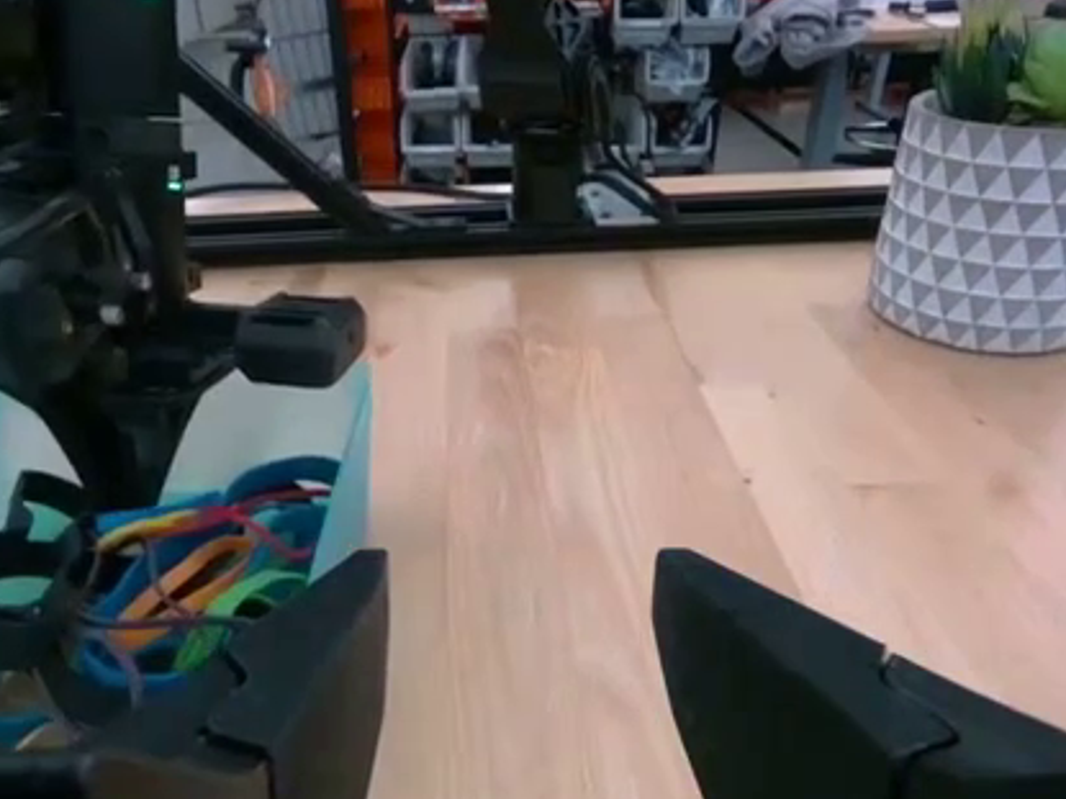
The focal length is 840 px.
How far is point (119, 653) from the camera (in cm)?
26.5
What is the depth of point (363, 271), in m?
0.64
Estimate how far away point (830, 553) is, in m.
0.35
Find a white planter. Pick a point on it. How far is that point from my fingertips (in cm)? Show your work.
Where the fingertips would meet: pixel (519, 581), depth ≈ 10.9 cm
White planter: pixel (1018, 204), depth ≈ 43.3 cm
Ahead = object depth − fingertip depth = 43.3 − 10.9 = 32.4 cm
Right of the fingertips ≈ 29.4 cm
Down from the fingertips ≈ -14.2 cm
Straight-line distance = √(ahead² + right² + down²) = √(32.4² + 29.4² + (-14.2)²) = 46.0 cm
